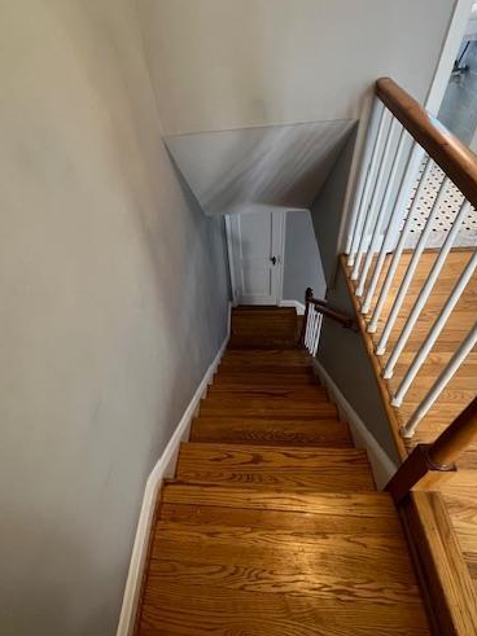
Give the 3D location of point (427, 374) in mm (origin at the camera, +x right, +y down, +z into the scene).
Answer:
(744, 217, 1414)

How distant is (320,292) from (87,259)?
4.17 m

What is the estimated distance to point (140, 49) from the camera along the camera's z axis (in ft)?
3.89

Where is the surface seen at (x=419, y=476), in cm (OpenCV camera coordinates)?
(54, 47, 110)

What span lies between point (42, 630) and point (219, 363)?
2.88 m

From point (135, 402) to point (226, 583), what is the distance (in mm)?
627

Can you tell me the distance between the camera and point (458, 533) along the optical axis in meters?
1.08

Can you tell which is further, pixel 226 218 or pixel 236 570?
pixel 226 218

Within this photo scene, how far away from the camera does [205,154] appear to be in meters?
1.68

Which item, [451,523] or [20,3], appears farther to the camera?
[451,523]

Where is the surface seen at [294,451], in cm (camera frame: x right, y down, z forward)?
(24, 59, 157)

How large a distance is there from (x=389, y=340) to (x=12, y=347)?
1.48 meters

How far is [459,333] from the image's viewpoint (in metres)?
1.54

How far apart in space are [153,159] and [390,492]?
1565 mm

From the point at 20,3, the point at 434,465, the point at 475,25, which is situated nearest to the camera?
the point at 20,3

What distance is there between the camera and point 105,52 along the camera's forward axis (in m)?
0.87

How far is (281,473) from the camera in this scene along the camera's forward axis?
1.48 meters

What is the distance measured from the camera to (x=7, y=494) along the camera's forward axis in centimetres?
54

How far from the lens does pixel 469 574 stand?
1.01m

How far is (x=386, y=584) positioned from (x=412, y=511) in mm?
226

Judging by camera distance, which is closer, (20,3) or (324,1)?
(20,3)

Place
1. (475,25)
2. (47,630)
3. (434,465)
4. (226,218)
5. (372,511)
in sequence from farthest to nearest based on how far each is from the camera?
(226,218) > (475,25) > (372,511) > (434,465) > (47,630)

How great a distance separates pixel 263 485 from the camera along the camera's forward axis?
1.43m
